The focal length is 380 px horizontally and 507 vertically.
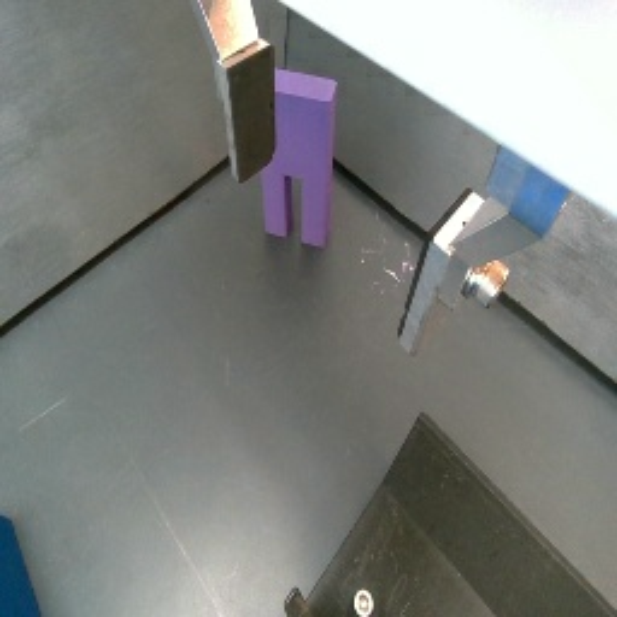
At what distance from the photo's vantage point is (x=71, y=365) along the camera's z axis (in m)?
0.269

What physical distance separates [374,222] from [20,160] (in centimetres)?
27.9

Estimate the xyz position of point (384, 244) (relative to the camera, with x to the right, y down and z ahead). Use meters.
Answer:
(0.070, -0.042, 0.320)

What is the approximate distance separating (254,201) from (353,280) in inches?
4.34

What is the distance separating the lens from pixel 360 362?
26.9cm

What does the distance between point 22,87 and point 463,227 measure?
12.59 inches

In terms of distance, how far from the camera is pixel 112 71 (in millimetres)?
304

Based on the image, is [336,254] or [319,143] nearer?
[319,143]

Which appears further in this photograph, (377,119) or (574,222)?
(377,119)

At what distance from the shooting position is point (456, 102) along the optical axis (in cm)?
7.3

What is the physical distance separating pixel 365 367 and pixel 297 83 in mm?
151

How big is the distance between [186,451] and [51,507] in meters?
0.081

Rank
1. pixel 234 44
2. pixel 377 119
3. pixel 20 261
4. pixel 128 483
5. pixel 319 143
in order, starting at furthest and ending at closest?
pixel 377 119 > pixel 20 261 > pixel 319 143 > pixel 128 483 > pixel 234 44

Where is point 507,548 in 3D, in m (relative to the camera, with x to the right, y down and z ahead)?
(0.104, 0.090, 0.188)

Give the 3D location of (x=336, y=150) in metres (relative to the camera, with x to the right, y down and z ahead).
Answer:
(0.033, -0.113, 0.355)

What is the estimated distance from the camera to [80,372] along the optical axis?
0.266m

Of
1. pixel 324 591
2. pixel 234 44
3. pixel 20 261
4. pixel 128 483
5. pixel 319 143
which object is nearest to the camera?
pixel 234 44

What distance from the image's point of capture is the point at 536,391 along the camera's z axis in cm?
25.7

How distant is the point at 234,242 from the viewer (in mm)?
322

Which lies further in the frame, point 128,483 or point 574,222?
point 574,222

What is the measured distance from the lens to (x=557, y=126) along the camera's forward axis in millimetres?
64

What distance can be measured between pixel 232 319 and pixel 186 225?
0.296 feet

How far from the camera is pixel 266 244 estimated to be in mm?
320
